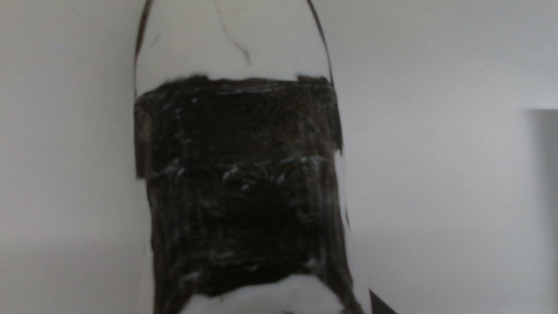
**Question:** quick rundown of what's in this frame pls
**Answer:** Blurry shot of one long object with a white upper section and a glossy, streaky black section below it, against a plain pale grey-white background. There's a darker grey patch at the right edge and a small dark corner near the bottom. I can't tell for sure what the object is.

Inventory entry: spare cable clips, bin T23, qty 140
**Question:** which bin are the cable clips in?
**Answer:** Bin T23

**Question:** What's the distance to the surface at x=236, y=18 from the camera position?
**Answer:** 8.9 cm

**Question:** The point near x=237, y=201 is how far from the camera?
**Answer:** 7.7 cm

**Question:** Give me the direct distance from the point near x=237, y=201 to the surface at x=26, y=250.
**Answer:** 9.3 cm

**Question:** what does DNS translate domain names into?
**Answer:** IP addresses

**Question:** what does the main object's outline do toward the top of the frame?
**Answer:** Its sides curve inward, narrowing until the frame edge cuts it off.

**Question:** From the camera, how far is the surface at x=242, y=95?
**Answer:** 8.3 cm

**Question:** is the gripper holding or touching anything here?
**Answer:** Can't tell, since no gripper fingers are clearly identifiable in this view.

